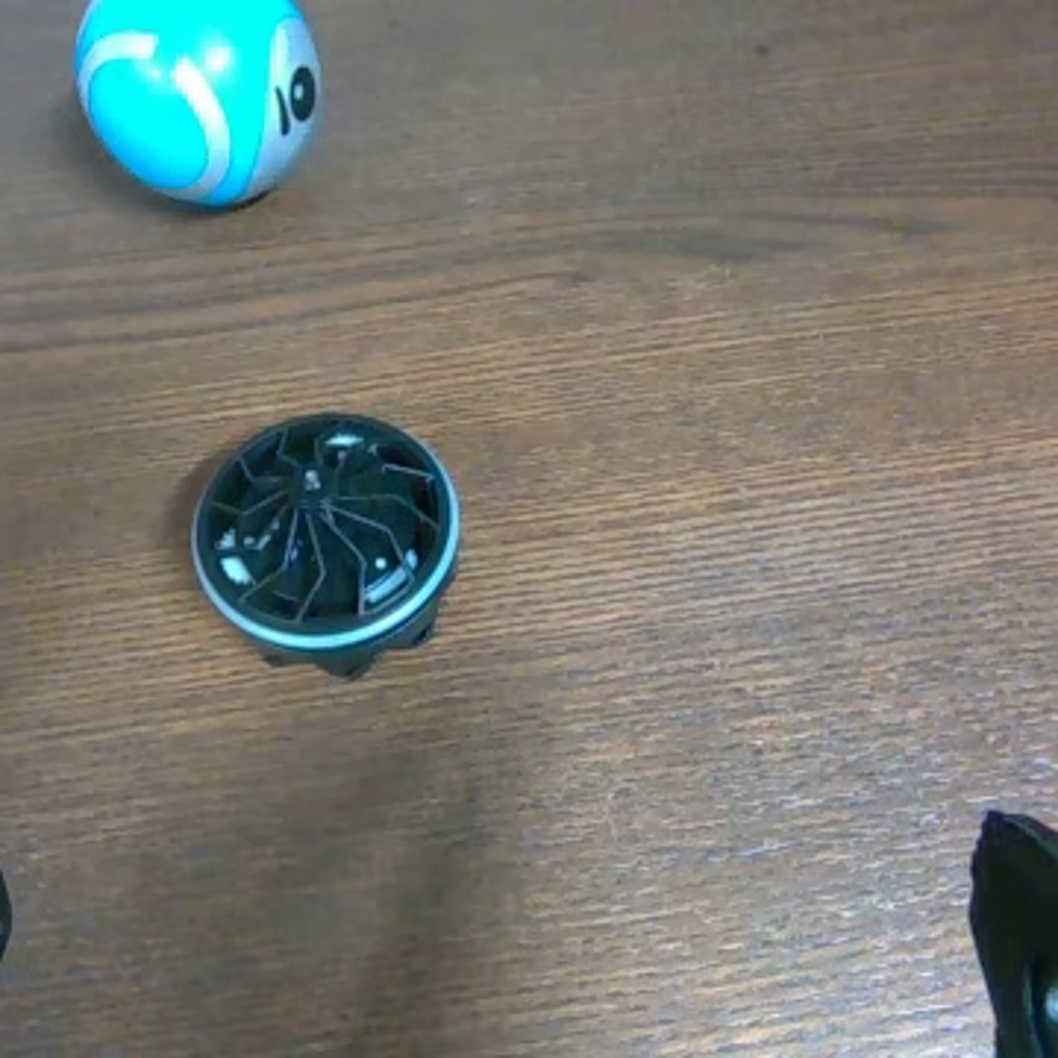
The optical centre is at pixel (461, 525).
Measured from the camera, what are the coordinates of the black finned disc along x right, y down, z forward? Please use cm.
(-2.6, 0.4, 18.4)
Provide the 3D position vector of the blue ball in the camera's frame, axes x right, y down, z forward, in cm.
(-6.1, -10.5, 21.9)
